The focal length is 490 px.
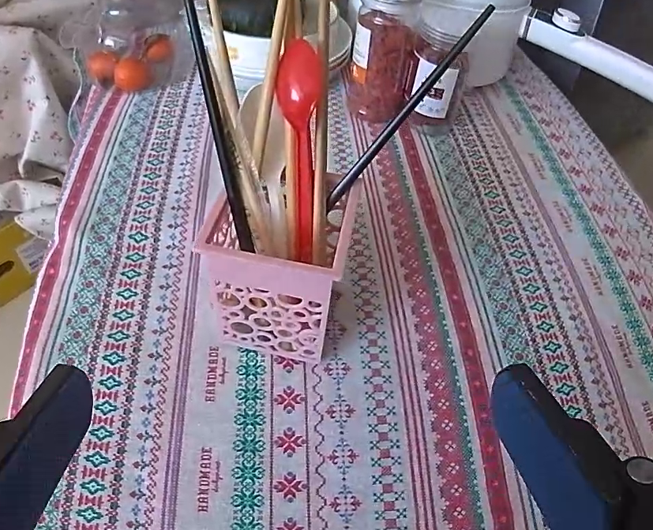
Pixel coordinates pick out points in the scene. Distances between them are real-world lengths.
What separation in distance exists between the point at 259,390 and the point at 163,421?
64 millimetres

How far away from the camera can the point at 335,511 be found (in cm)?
25.4

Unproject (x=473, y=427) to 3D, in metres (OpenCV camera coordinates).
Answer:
(0.096, 0.106, 0.292)

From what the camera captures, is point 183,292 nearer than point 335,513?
No

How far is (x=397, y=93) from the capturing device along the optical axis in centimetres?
46.4

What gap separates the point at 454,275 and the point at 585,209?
182 mm

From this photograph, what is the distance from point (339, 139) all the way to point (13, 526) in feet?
1.44

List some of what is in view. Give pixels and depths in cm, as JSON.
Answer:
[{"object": "patterned tablecloth", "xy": [388, 487], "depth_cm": 26.5}, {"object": "pink utensil holder", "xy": [274, 282], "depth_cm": 25.3}]

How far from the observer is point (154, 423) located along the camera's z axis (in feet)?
0.91

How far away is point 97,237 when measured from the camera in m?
0.36

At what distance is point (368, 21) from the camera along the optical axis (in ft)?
1.34

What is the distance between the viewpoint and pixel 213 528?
24.0cm

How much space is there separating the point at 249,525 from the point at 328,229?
0.18 meters

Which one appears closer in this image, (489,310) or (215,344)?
(215,344)

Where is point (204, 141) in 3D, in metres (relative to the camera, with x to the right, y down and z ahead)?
(-0.116, -0.118, 0.445)

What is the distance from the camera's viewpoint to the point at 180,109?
0.47m

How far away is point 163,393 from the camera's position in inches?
11.42

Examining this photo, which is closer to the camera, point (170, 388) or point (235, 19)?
point (170, 388)
